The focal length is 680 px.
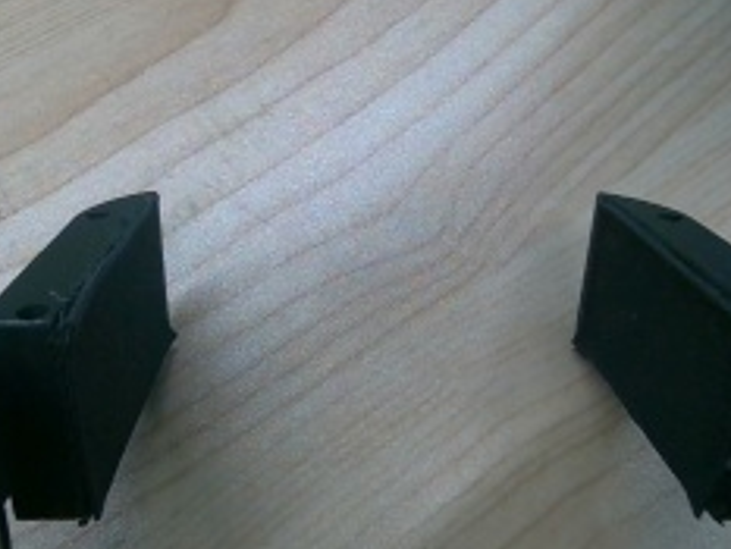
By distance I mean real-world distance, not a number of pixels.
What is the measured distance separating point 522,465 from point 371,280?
0.119 feet

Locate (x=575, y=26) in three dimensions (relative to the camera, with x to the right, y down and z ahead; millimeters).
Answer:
(43, -51, 140)

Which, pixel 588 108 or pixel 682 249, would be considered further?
pixel 588 108

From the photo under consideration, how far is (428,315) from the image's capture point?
11.2 centimetres

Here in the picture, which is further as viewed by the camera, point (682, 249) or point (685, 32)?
point (685, 32)

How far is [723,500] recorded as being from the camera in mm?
74

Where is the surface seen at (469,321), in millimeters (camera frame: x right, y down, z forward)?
(16, 7, 112)

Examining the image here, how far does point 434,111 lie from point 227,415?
67 millimetres

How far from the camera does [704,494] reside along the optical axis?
0.074m

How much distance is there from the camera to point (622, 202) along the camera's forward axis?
90 millimetres

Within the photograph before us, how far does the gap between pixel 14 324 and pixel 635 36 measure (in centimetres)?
12.8

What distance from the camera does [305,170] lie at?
0.400ft

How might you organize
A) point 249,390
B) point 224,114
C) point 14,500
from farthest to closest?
point 224,114
point 249,390
point 14,500

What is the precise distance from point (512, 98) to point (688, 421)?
0.242ft

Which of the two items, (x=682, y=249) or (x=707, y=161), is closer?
(x=682, y=249)

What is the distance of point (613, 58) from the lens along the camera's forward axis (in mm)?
136

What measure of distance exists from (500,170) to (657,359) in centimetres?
5.2

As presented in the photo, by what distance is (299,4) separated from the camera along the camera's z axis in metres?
0.139

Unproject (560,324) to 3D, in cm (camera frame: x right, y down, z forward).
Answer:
(3.1, 0.8, 11.2)

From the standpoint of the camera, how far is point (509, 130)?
12.8 centimetres

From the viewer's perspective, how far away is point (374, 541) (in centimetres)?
9.7

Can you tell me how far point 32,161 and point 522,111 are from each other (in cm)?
9.2

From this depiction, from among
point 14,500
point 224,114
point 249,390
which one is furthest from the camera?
point 224,114
